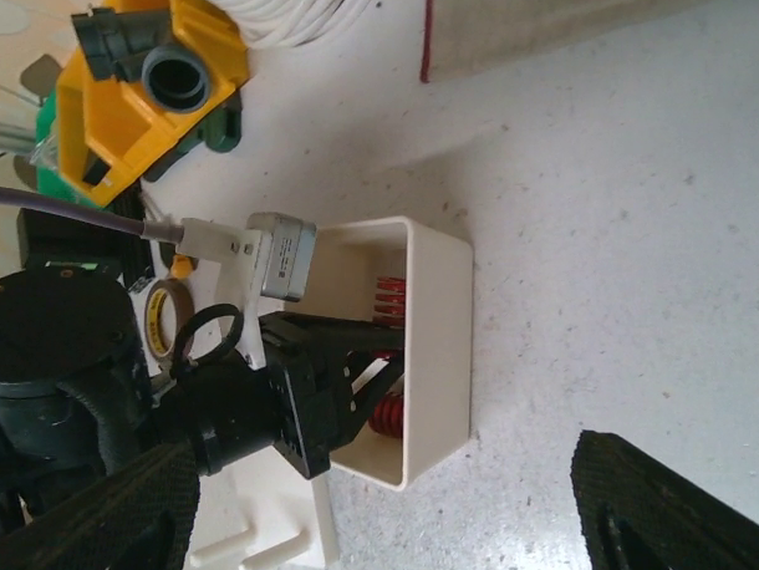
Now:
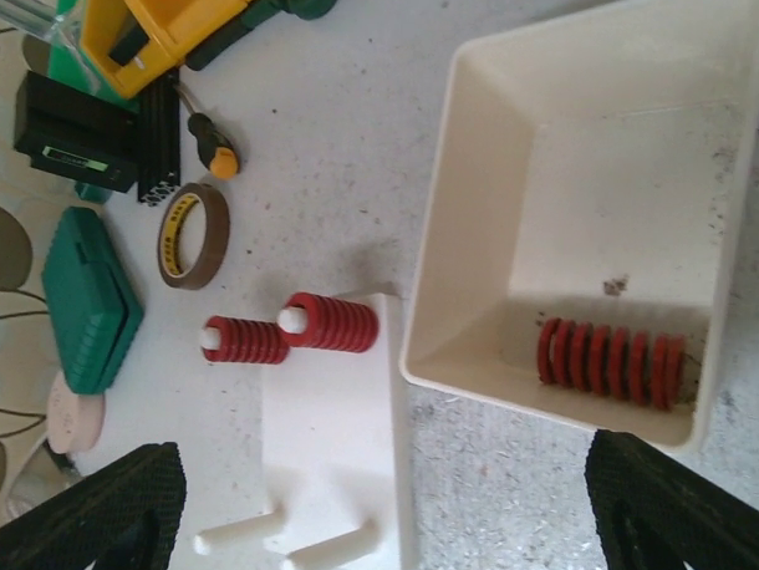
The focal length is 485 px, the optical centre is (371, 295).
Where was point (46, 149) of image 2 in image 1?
[47, 264]
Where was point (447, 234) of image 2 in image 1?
hidden
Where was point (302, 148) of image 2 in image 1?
hidden
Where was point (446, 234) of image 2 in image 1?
hidden
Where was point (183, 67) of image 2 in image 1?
[142, 180]
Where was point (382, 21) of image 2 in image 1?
[271, 158]
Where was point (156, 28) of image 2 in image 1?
[114, 159]
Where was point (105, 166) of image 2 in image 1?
[95, 265]
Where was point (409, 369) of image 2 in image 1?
hidden
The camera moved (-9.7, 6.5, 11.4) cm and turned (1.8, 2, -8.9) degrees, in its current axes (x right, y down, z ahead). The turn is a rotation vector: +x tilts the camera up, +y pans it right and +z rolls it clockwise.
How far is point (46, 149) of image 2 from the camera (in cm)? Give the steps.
Same point in image 1: (47, 264)
Lens distortion: small
With the camera's turn undone = (47, 264) rotated by (-1.8, -2, 8.9) degrees = (31, 227)
Disparity in y = 227 - 149 = 78 px
Pixels from centre = 227 - 295 = -68 px
Depth = (focal length * move down - pixels from centre * move ahead) / disparity = (485 * 6.5 - (-68) * 11.4) / 78 = (3152.5 - (-775.2)) / 78 = 3927.7 / 78 = 50.4 cm
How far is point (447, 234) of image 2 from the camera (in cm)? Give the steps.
Same point in image 1: hidden, so can't triangulate
Estimated depth ≈ 21.2 cm
